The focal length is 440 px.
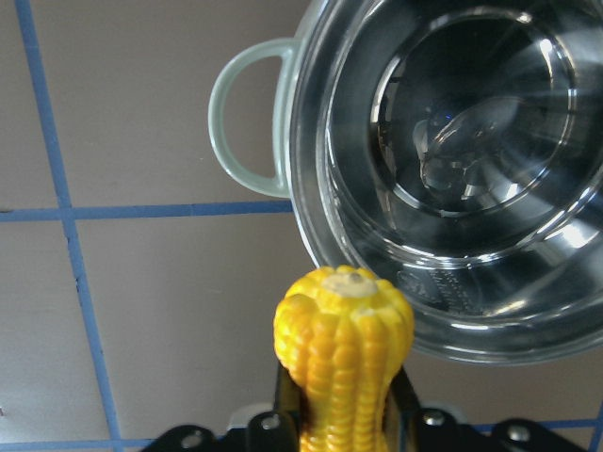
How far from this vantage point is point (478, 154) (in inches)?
11.77

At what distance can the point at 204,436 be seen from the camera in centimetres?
10.6

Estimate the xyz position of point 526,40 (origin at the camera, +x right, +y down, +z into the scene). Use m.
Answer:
(0.138, -0.116, 0.272)

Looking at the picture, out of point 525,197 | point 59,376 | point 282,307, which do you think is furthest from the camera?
point 59,376

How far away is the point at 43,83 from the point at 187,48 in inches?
4.16

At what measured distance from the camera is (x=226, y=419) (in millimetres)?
418

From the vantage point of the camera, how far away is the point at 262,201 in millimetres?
341

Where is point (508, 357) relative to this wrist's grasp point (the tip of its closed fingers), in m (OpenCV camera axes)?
(0.099, 0.014, 0.078)

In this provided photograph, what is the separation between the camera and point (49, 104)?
311 millimetres

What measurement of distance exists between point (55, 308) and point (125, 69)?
0.21 m

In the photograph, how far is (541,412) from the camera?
1.400ft

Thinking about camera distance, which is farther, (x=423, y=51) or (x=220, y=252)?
(x=220, y=252)

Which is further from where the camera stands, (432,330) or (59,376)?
(59,376)

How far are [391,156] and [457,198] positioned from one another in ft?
0.19

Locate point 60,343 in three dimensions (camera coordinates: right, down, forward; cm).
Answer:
(-21.5, 10.4, 38.2)

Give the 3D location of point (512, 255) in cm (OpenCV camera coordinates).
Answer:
(14.0, 2.1, 29.5)

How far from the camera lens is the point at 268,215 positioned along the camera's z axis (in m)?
0.34

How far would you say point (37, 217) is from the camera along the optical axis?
1.118ft

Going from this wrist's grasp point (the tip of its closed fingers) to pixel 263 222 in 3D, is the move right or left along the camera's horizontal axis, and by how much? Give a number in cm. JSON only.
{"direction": "left", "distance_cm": 4.6}

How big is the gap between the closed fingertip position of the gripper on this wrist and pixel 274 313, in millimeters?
221

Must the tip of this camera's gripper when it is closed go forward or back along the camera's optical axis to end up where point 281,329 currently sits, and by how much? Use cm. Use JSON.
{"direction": "back", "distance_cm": 2.3}

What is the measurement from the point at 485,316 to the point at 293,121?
160 millimetres

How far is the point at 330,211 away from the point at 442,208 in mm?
131

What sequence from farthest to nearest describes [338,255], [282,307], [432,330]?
1. [432,330]
2. [338,255]
3. [282,307]

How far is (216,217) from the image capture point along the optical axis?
0.34 m

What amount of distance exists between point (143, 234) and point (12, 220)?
10.1 cm

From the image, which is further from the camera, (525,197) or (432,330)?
(525,197)
